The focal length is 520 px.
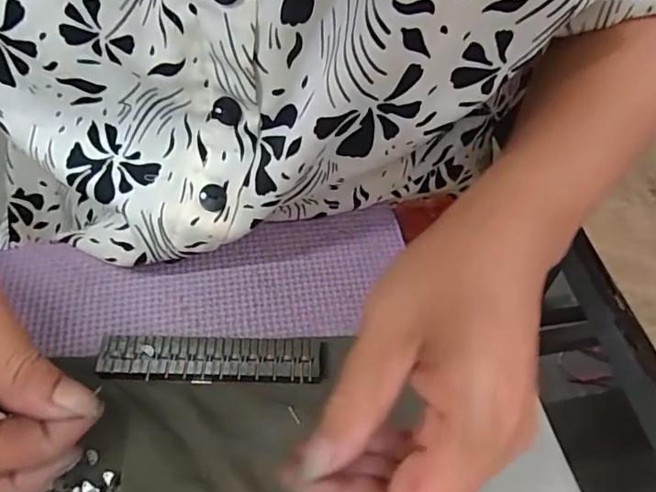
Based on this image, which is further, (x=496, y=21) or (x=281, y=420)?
(x=281, y=420)

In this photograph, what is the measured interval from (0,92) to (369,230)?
0.626 ft

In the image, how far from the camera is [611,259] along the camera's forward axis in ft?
0.842

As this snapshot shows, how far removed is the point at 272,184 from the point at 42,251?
140 millimetres

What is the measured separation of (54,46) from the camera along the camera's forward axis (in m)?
0.208

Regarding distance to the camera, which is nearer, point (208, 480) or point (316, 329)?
point (208, 480)

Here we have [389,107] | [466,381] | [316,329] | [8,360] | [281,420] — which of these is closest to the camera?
[466,381]

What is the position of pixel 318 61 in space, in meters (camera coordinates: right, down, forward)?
(-0.003, -0.068, 0.193)

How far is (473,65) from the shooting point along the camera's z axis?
195 millimetres

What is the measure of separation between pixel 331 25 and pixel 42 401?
16.5 cm

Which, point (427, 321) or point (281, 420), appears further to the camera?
point (281, 420)

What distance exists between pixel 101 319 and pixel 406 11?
0.643ft

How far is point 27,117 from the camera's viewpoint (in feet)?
0.777

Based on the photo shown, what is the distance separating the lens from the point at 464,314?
0.507 feet

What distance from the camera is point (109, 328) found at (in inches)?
9.85

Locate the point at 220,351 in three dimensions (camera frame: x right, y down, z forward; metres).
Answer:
(-0.049, 0.048, 0.235)

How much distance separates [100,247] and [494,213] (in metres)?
0.189

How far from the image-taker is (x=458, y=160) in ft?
1.020

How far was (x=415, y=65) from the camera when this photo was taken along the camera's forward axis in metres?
0.189

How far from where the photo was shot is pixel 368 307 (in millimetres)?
178

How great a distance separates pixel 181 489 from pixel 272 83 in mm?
165

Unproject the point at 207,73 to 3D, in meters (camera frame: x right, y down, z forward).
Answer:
(-0.048, -0.068, 0.206)

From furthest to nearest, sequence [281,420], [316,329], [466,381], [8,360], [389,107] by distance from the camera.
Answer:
[316,329] → [281,420] → [389,107] → [8,360] → [466,381]
